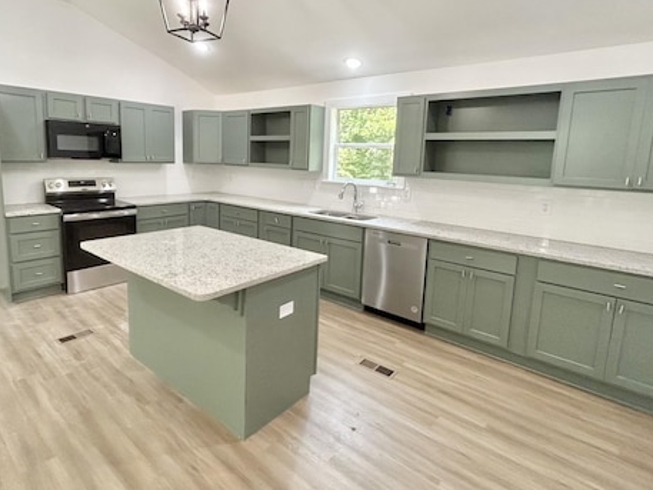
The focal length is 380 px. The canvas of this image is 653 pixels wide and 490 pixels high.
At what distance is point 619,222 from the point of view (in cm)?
305

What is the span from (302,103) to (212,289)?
3724 millimetres

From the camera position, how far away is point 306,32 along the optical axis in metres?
3.53

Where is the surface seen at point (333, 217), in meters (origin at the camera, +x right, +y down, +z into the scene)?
(0.05, -0.31, 4.02)

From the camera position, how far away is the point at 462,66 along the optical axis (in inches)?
140

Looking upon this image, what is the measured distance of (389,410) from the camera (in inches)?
98.4

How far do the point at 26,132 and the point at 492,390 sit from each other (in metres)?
4.85

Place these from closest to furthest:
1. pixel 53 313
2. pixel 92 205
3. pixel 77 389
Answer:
pixel 77 389 < pixel 53 313 < pixel 92 205

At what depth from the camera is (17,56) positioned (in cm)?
360

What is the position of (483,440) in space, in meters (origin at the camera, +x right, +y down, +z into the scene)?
(0.87, 1.09, 2.31)

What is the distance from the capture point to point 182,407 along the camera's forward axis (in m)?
2.36

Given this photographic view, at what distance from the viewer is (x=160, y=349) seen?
2.52 m

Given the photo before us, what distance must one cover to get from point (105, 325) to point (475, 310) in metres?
3.21

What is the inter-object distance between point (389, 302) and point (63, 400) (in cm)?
267

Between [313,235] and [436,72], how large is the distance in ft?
6.82

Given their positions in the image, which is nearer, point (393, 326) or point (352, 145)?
point (393, 326)

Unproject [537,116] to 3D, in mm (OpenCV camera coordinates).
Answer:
(1779, -1114, 3300)

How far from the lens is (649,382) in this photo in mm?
2628

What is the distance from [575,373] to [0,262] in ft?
17.2

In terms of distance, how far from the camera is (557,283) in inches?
112

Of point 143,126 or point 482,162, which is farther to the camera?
point 143,126

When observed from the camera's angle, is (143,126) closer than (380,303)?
No

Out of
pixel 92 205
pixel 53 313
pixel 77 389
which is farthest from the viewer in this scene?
pixel 92 205
